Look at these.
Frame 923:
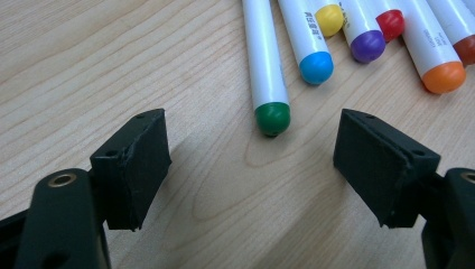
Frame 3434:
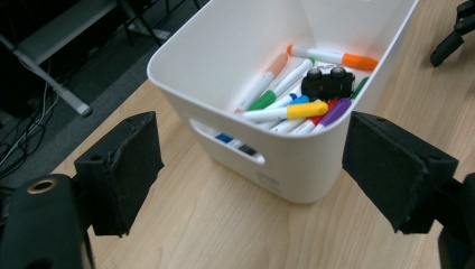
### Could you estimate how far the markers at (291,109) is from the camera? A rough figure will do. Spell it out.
Twenty-nine centimetres.

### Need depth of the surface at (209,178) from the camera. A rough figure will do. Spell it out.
Thirty-one centimetres.

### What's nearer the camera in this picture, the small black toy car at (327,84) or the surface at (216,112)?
The surface at (216,112).

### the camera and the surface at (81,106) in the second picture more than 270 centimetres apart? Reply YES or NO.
NO.

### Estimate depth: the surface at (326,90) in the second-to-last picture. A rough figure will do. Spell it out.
Twelve centimetres.

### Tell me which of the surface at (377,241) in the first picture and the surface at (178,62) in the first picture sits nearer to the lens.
The surface at (377,241) in the first picture.

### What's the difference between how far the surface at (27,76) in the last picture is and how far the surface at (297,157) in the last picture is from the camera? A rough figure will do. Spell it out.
One hundred fifty centimetres.

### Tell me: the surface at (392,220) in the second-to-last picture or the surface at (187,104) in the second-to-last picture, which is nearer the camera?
The surface at (392,220) in the second-to-last picture.

